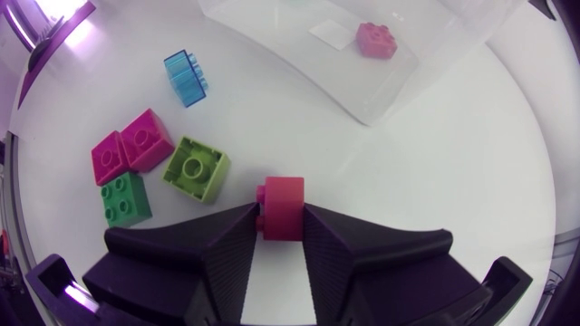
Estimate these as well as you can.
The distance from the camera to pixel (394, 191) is 13.2 cm.
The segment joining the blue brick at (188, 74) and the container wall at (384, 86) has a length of 16.2 cm.
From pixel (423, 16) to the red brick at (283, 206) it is 37.2 cm.
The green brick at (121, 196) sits 10.6 cm from the camera.
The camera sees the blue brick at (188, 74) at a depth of 12.5 cm.
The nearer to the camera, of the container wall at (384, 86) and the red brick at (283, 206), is the red brick.
